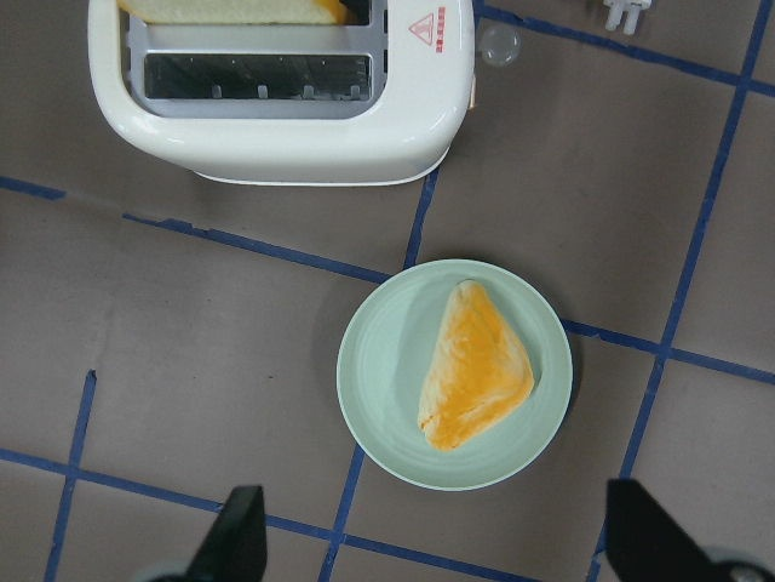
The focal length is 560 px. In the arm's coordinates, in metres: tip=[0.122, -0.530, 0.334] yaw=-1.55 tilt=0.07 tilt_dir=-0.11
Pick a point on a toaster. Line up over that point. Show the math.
Toaster: at (280, 135)
Spot straight below the gripper: (402, 342)
Error right in the picture ≈ -0.071 m
Error up in the picture ≈ 0.142 m
Picture right, in the arm's axes = (cos(yaw), sin(yaw)) = (cos(-1.55), sin(-1.55)) = (0.021, -1.000)
Picture up, in the arm's axes = (-sin(yaw), cos(yaw)) = (1.000, 0.021)
Move = error right · picture right + error up · picture up = -0.071 · (0.021, -1.000) + 0.142 · (1.000, 0.021) = (0.141, 0.074) m
New position = tip + move = (0.122, -0.530) + (0.141, 0.074) = (0.263, -0.456) m
Length of the move = √(0.141² + 0.074²) = 0.159 m
Lined up to begin with (within 0.02 m)? 0.159 ≥ 0.02, so no
